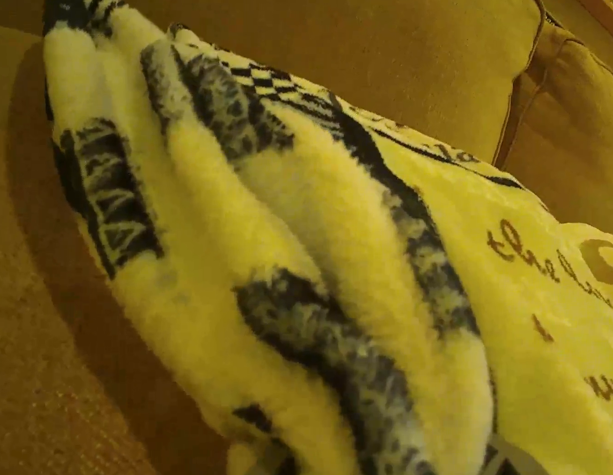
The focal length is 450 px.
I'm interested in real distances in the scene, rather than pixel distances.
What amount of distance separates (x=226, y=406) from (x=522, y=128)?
0.591 meters

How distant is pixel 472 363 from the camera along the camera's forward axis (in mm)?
87

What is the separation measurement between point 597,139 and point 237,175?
631 mm

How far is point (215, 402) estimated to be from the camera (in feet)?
0.301

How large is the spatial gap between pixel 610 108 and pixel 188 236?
67.5 cm

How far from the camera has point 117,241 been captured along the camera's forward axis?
0.105 m

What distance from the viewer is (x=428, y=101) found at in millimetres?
443

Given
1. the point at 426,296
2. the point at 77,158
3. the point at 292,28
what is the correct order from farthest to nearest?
the point at 292,28 → the point at 77,158 → the point at 426,296

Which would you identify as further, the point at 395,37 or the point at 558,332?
the point at 395,37

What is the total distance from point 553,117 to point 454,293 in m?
0.580

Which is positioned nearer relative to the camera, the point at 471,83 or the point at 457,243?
the point at 457,243

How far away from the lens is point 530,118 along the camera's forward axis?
56.3 cm

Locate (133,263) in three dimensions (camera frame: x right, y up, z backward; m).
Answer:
(-0.038, -0.005, -0.102)

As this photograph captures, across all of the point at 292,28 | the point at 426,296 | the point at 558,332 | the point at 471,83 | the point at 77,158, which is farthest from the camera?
the point at 471,83

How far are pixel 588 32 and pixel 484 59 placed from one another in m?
2.228

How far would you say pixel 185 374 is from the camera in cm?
9.4

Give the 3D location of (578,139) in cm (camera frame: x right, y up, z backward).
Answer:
(36.6, 14.4, -56.0)

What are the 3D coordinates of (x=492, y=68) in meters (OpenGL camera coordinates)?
(0.204, 0.196, -0.484)

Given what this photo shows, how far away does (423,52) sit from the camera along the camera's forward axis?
17.03 inches

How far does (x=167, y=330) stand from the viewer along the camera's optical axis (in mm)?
96

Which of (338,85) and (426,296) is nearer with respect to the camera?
(426,296)

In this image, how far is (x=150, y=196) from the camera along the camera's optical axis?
10.7 centimetres
